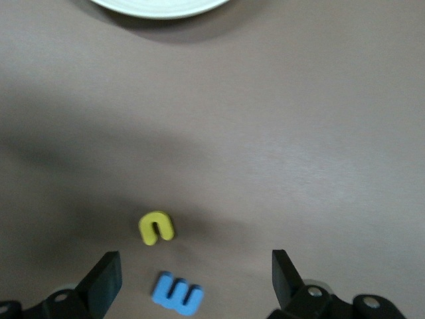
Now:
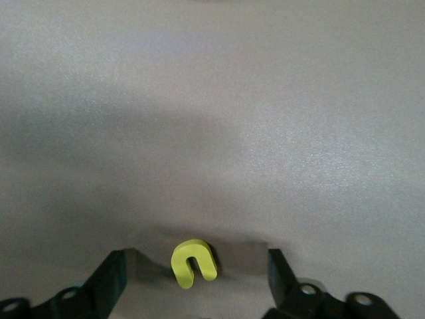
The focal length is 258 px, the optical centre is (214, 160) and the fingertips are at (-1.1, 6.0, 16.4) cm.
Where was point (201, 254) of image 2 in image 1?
[162, 221]
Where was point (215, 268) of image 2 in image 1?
[171, 230]
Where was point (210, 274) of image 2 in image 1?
[168, 236]
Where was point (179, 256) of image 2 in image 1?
[145, 221]
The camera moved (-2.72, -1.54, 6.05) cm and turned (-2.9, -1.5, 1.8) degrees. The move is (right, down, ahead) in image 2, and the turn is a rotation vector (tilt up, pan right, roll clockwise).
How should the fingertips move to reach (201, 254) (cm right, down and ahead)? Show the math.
In image 1: (162, 221)
Lens distortion: small
Corrected for the turn = (162, 221) rotated by (2.9, 1.5, -1.8) degrees = (171, 209)
Disparity in y = 209 - 254 = -45 px
Pixels from centre = 209 - 160 = 49 px
Depth = (focal length · move down - pixels from centre · move ahead) / disparity = (258 · (-1.54) - 49 · 6.05) / (-45) = (-397.32 - 296.45) / (-45) = -693.77 / (-45) = 15.4 cm
Right of the camera = (x - centre x) · depth / focal length = (201 - 214) · 15.4 / 258 = -0.8 cm
Down from the camera = (y - centre y) · depth / focal length = (254 - 160) · 15.4 / 258 = 5.6 cm
From the fingertips = (right, down, depth) - fingertips = (-0.8, 5.6, 15.4) - (-1.1, 6.0, 16.4) = (0.3, -0.4, -1.0) cm
Between the fingers? yes
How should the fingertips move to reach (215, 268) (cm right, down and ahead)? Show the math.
In image 1: (171, 230)
Lens distortion: small
Corrected for the turn = (171, 230) rotated by (2.9, 1.5, -1.8) degrees = (180, 217)
Disparity in y = 217 - 268 = -51 px
Pixels from centre = 217 - 160 = 57 px
Depth = (focal length · move down - pixels from centre · move ahead) / disparity = (258 · (-1.54) - 57 · 6.05) / (-51) = (-397.32 - 344.85) / (-51) = -742.17 / (-51) = 14.6 cm
Right of the camera = (x - centre x) · depth / focal length = (215 - 214) · 14.6 / 258 = 0.1 cm
Down from the camera = (y - centre y) · depth / focal length = (268 - 160) · 14.6 / 258 = 6.1 cm
From the fingertips = (right, down, depth) - fingertips = (0.1, 6.1, 14.6) - (-1.1, 6.0, 16.4) = (1.2, 0.1, -1.8) cm
Between the fingers? yes
